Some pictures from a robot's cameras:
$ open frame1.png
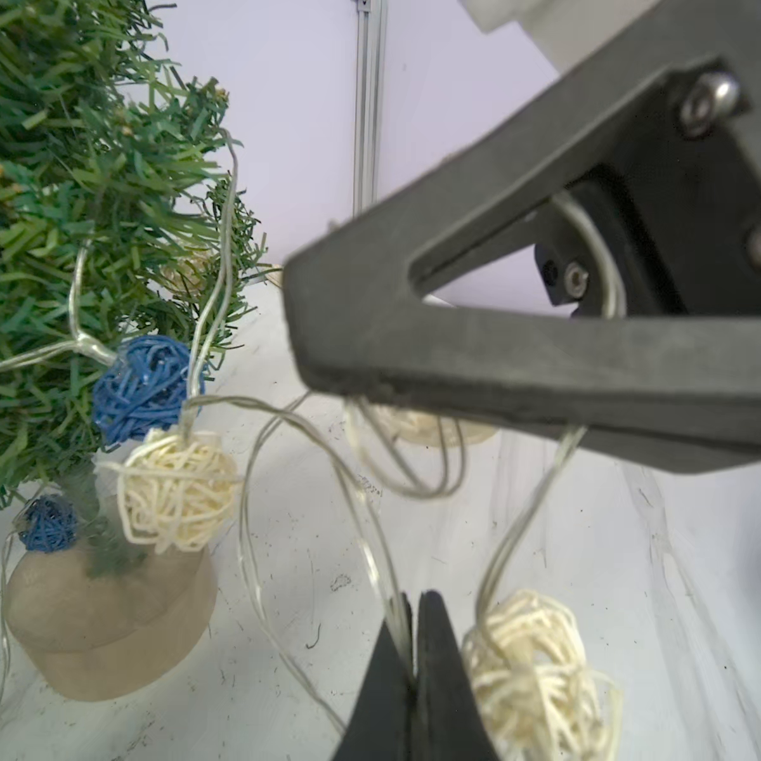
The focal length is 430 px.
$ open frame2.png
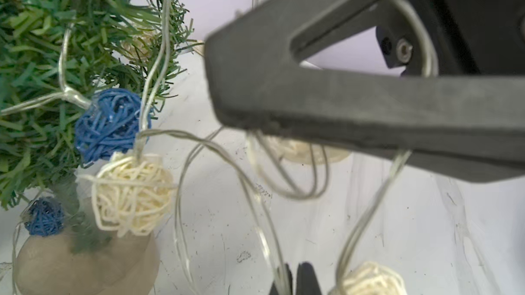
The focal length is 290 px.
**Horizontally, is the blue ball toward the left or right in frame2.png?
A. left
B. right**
A.

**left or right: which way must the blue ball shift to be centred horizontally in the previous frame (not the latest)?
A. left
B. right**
B.

